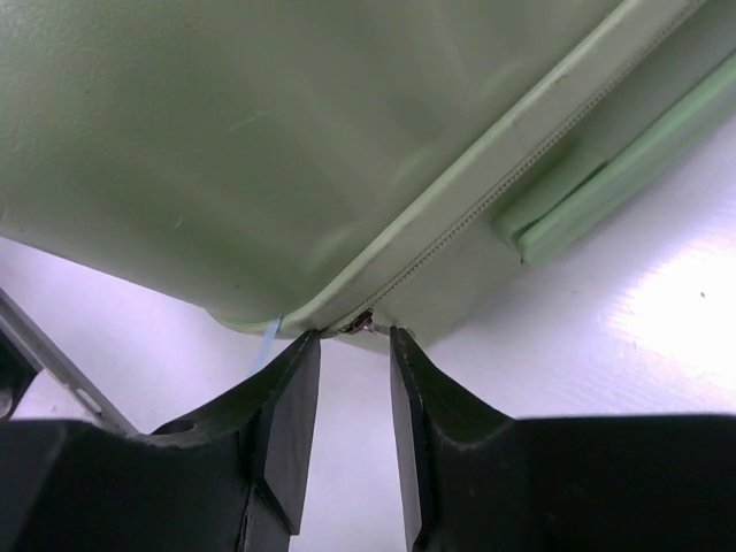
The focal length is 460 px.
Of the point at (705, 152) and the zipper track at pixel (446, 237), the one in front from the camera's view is the zipper track at pixel (446, 237).
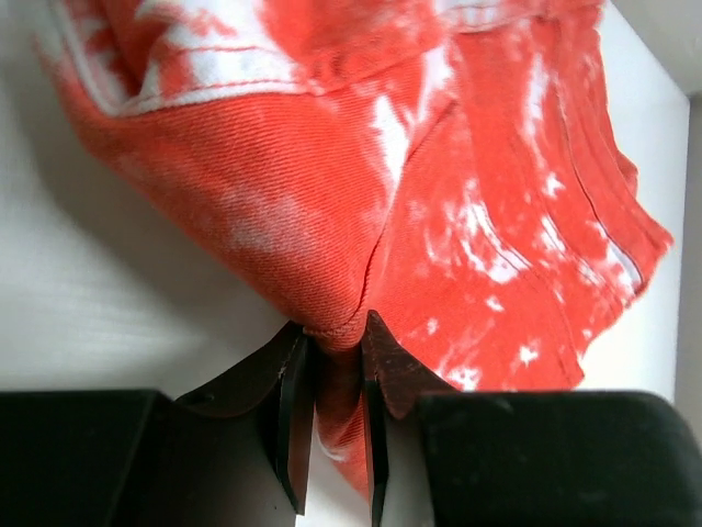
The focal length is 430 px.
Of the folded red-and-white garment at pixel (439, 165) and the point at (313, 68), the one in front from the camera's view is the point at (313, 68).
